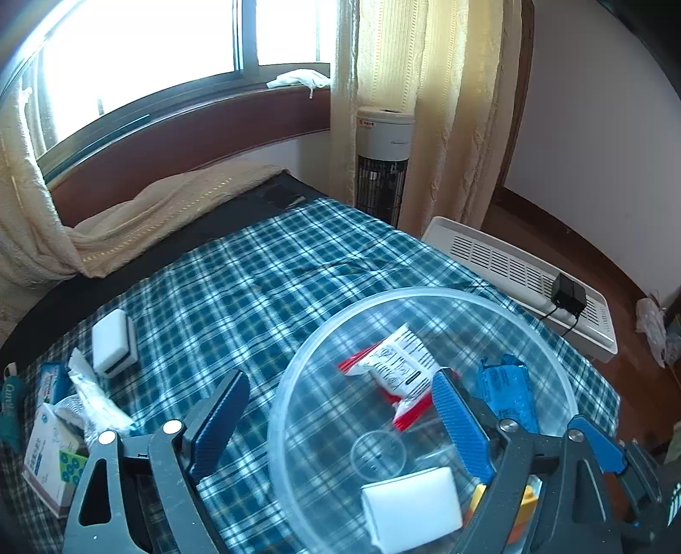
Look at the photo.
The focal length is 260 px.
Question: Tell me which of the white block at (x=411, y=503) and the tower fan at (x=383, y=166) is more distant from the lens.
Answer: The tower fan is the more distant one.

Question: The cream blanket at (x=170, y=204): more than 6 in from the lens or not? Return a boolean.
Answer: true

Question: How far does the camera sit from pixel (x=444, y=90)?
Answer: It's about 52.8 cm away.

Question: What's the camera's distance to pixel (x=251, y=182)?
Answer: Close to 40.2 cm.

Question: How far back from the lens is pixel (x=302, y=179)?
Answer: It's roughly 55.9 cm from the lens.

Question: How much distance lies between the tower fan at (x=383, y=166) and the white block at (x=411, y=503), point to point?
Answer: I'd say 53.3 cm.

